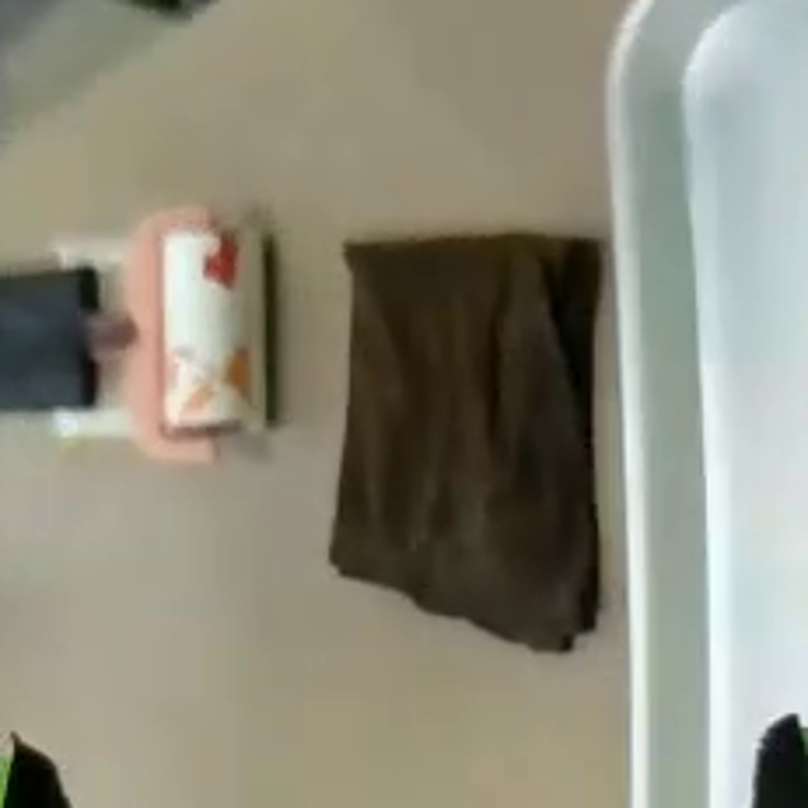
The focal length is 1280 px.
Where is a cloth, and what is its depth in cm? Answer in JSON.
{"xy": [470, 431], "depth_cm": 53.0}
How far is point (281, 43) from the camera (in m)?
0.688
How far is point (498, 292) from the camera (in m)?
0.519
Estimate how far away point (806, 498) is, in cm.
40.5
